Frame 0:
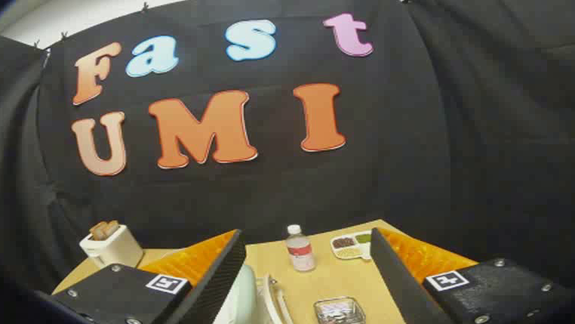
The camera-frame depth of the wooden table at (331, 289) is 19.9 inches.
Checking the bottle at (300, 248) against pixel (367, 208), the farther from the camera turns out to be pixel (367, 208).
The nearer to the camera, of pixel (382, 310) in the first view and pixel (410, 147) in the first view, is pixel (382, 310) in the first view.
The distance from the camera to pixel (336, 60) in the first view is 33.1 inches.
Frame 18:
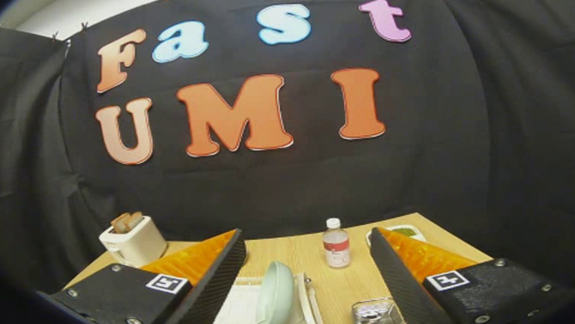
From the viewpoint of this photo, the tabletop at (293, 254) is 27.2 inches away.
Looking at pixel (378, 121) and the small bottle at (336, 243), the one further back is pixel (378, 121).
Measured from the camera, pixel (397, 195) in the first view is 35.5 inches away.
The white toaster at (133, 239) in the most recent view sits 22.8 inches from the camera.
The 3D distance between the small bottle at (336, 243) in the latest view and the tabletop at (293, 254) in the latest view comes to 8.9 inches.
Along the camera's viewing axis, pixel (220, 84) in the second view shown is 30.0 inches out.
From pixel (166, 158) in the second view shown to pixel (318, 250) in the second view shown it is 24.5 inches.
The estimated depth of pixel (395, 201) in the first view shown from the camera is 35.6 inches.
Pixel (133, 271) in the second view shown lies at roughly 3.0 inches from the camera.
